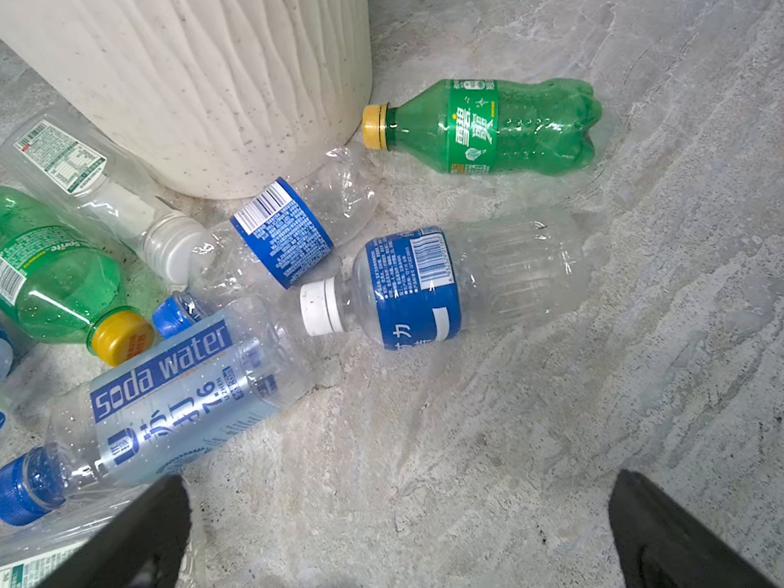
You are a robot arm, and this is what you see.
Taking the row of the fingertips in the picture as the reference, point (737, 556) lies below it.
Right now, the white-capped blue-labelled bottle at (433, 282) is 139 millimeters from the gripper tips.
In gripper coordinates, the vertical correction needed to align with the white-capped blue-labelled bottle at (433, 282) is 27 millimeters down.
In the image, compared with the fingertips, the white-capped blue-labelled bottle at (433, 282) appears higher.
